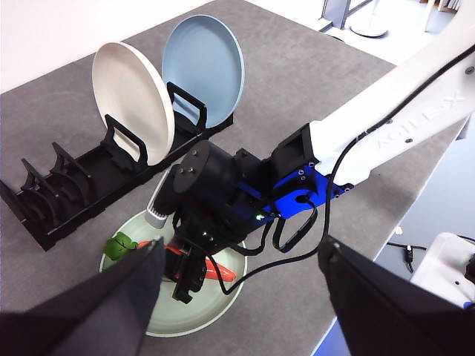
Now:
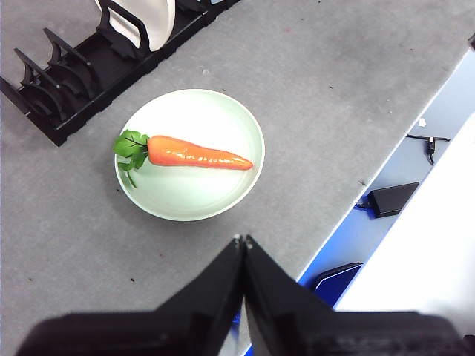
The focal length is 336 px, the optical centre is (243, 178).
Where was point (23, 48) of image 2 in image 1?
[29, 156]
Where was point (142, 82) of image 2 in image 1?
[136, 192]
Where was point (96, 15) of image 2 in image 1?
[101, 130]
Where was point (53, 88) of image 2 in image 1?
[50, 194]
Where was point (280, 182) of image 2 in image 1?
[262, 296]
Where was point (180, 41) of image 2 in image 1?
[175, 158]
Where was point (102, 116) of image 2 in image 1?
[93, 223]
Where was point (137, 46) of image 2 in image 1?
[136, 160]
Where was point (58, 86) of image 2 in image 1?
[56, 195]
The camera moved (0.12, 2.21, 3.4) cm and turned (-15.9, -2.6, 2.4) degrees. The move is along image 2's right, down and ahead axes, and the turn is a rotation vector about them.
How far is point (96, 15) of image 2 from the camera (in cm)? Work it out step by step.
Same point in image 1: (101, 130)
Lens distortion: small
Without the rotation = (101, 130) rotated by (15.9, 2.6, -2.4) degrees = (104, 36)
Disparity in y = 36 - 15 = 21 px
Pixels from centre = 36 - 178 = -142 px
Depth = (focal length × move down - pixels from centre × move ahead) / disparity = (336 × 2.21 - (-142) × 3.4) / 21 = (742.56 - (-482.8)) / 21 = 1225.36 / 21 = 58.4 cm
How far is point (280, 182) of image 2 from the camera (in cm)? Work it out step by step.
Same point in image 1: (262, 296)
Lens distortion: small
Without the rotation = (262, 296) rotated by (15.9, 2.6, -2.4) degrees = (279, 197)
Disparity in y = 197 - 182 = 15 px
Pixels from centre = 197 - 178 = 19 px
Depth = (focal length × move down - pixels from centre × move ahead) / disparity = (336 × 2.21 - 19 × 3.4) / 15 = (742.56 - 64.6) / 15 = 677.96 / 15 = 45.2 cm
